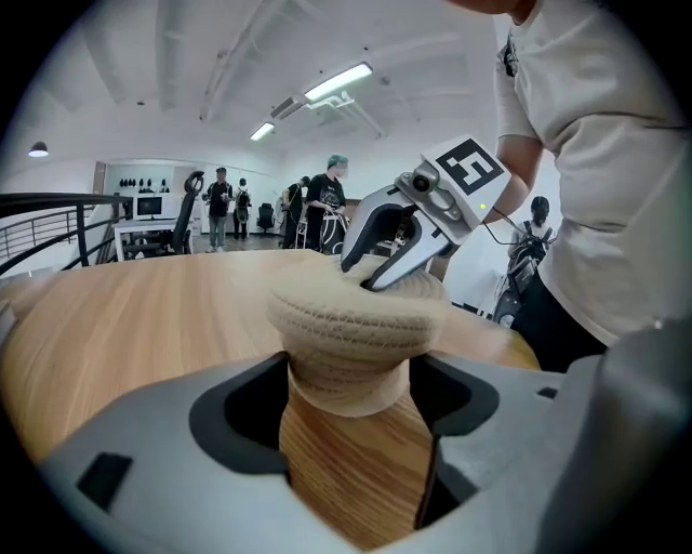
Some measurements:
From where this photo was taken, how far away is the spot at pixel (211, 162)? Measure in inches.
Looks like 127.6in.
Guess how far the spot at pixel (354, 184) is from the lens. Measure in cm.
About 319.2cm.
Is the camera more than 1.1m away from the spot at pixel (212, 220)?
yep
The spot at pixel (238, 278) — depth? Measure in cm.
It's about 31.7cm away.
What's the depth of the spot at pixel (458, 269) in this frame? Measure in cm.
It's roughly 221.0cm from the lens.
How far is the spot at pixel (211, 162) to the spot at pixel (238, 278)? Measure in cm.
Around 558.9cm.
